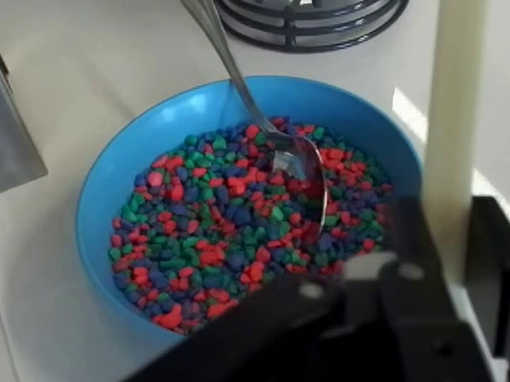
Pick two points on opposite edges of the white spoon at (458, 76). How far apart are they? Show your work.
Physical size ≈ 1.1 cm
Endpoints: (432, 74), (481, 79)
Apparent size = √((481 - 432)² + (79 - 74)²) = 49 px
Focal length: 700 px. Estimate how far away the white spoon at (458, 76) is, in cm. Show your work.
Depth = focal length × physical size / apparent size = 700 × 1.1 / 49 = 15.7 cm
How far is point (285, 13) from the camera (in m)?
0.509
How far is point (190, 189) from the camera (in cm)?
39.4
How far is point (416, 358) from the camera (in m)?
0.095
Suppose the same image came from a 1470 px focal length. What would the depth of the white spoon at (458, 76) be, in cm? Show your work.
Depth = focal length × physical size / apparent size = 1470 × 1.1 / 49 = 33.0 cm
